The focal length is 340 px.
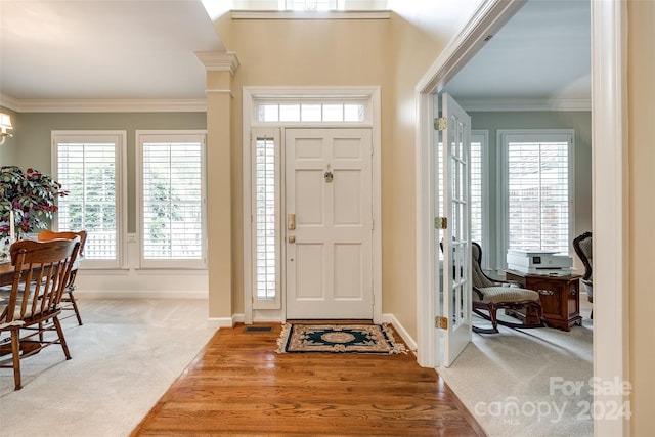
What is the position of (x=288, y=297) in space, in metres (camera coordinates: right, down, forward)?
(-0.42, 0.84, 3.56)

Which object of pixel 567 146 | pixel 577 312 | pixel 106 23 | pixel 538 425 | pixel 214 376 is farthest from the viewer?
pixel 567 146

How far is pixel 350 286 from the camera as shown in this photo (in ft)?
11.7

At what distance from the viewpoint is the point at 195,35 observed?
2.99 m

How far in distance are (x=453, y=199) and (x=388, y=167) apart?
1054 millimetres

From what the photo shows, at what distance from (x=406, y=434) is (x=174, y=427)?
124 cm

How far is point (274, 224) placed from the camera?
11.6 feet

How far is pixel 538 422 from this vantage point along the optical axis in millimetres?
1854

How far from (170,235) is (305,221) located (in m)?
2.17

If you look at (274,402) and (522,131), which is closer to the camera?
(274,402)

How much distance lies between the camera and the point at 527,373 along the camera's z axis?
2414 mm

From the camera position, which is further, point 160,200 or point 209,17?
point 160,200

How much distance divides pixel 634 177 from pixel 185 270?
467cm

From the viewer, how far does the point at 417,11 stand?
2680 mm

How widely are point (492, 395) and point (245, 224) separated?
2.57 metres

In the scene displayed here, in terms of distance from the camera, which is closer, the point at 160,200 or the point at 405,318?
the point at 405,318

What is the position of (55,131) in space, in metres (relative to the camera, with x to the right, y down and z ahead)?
(-3.70, -1.18, 4.58)

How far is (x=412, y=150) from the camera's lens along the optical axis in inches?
107

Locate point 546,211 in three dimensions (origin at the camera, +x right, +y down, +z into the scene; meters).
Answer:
(2.93, -0.10, 4.50)

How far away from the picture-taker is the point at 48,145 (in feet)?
15.1

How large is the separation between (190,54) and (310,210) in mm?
1963

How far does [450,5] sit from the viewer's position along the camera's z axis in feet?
6.64

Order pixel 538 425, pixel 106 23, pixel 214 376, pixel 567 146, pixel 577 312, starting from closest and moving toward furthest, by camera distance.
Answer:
pixel 538 425 → pixel 214 376 → pixel 106 23 → pixel 577 312 → pixel 567 146
